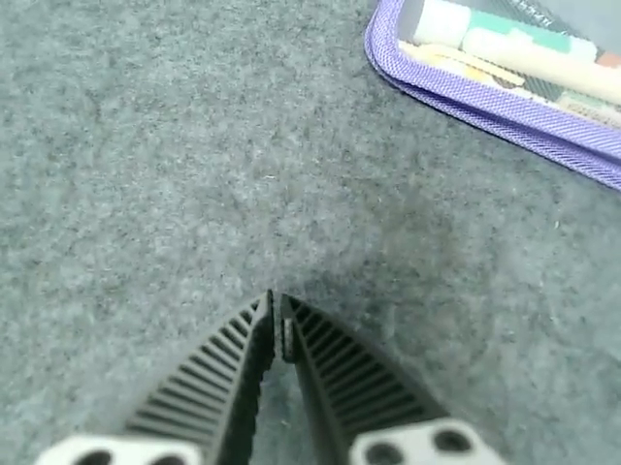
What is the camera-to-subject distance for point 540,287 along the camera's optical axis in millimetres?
165

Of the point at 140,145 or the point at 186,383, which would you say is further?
the point at 140,145

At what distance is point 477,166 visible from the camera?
0.175 m

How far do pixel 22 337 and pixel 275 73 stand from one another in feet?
0.453

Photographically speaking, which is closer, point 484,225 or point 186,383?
point 186,383

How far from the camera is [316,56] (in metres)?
0.189

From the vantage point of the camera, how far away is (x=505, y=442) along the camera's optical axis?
0.500ft

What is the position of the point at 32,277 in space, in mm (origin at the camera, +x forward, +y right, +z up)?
(158, -96, -18)

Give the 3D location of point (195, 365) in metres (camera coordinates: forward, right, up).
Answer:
(0.096, -0.023, -0.030)

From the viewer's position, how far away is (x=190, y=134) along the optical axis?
178 millimetres

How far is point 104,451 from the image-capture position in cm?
7.0

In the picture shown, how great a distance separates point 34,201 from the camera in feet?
0.546

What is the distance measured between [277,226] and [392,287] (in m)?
0.049

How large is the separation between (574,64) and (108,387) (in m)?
0.214

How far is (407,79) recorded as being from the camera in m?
0.179

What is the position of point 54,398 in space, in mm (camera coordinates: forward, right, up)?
(147, -82, -57)

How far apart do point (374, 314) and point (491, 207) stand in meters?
0.062

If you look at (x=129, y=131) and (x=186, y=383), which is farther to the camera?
(x=129, y=131)

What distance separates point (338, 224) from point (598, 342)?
10.5 cm

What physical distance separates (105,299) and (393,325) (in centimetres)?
10.4

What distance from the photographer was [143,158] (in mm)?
174
